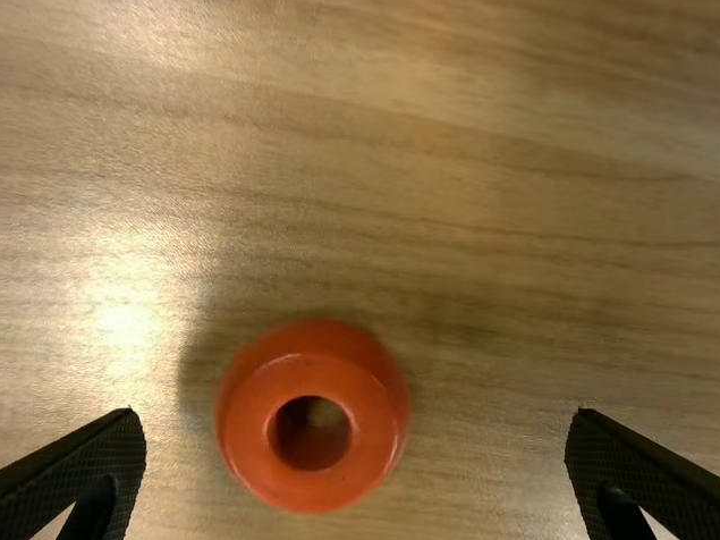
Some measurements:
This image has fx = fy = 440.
The spot at pixel x=441, y=132 lies at roughly 101 millimeters from the camera.
Taking depth into account, the spot at pixel x=455, y=129 and the spot at pixel x=441, y=132 are 3 millimeters apart.
Along the camera's viewing axis, the spot at pixel x=87, y=39 is 93 millimeters out.
The distance separating the spot at pixel x=465, y=348 and the spot at pixel x=558, y=293 is roughly 27 millimeters.
The depth of the spot at pixel x=465, y=348 is 110 millimeters.
In camera coordinates, the spot at pixel x=455, y=129 has a depth of 101 millimeters.
